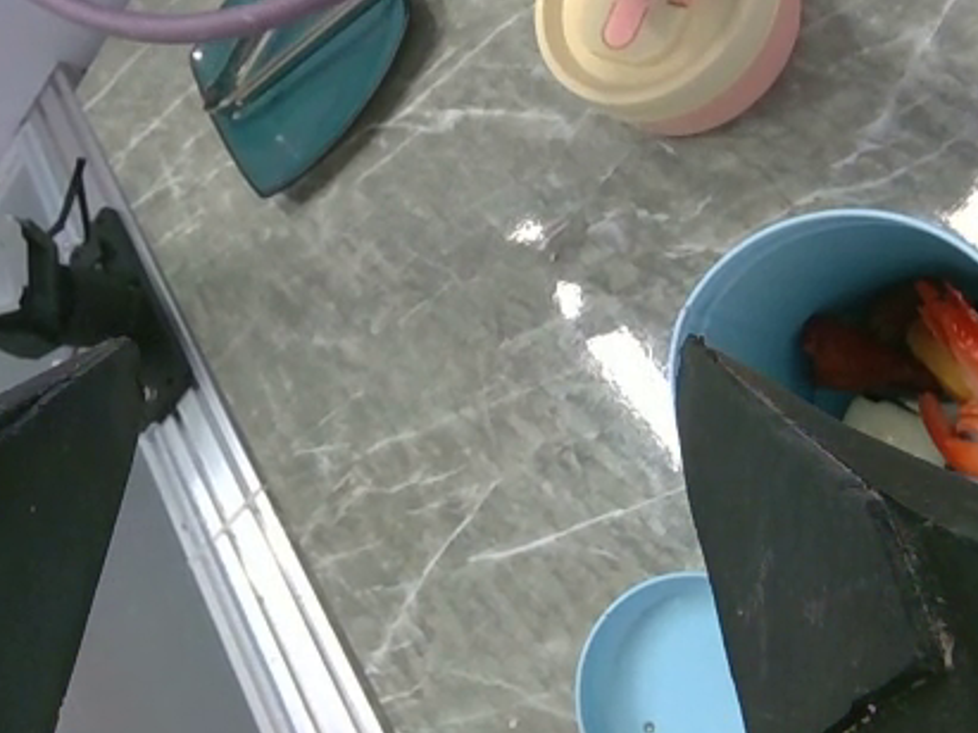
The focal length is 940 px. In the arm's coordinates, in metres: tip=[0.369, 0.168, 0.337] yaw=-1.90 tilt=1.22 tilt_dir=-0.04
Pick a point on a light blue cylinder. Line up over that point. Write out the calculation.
Light blue cylinder: at (824, 262)
Spot straight below the gripper: (899, 441)
Error right in the image ~ 0.004 m
Error up in the image ~ 0.059 m
Image right, in the arm's axes = (cos(yaw), sin(yaw)) = (cos(-1.90), sin(-1.90)) = (-0.323, -0.946)
Image up, in the arm's axes = (-sin(yaw), cos(yaw)) = (0.946, -0.323)
Move = error right * image right + error up * image up = 0.004 * (-0.323, -0.946) + 0.059 * (0.946, -0.323) = (0.055, -0.023) m
Target = tip + move = (0.369, 0.168) + (0.055, -0.023) = (0.424, 0.145) m
Length of the move = sqrt(0.055**2 + (-0.023)**2) = 0.060 m
Already lined up (within 0.02 m)? 0.060 >= 0.02, so no
